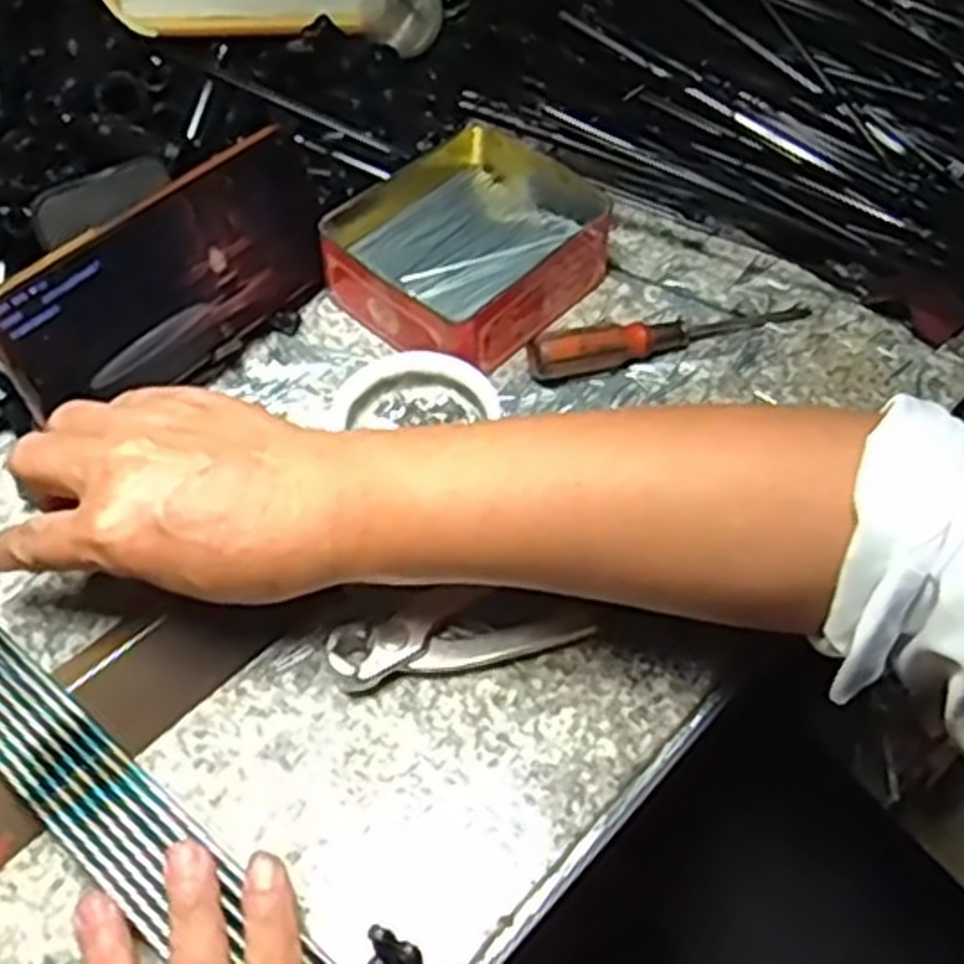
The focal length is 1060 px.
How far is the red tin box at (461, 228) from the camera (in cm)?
53.4
